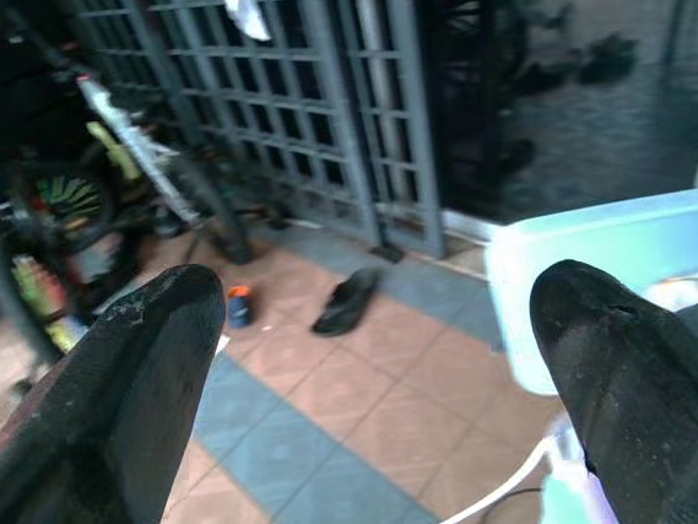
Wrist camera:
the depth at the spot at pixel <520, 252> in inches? 15.0
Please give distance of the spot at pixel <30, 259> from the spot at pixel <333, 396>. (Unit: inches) 32.1
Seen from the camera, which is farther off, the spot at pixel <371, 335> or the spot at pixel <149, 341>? spot at pixel <371, 335>
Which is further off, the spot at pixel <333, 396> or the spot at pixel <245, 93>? spot at pixel <245, 93>
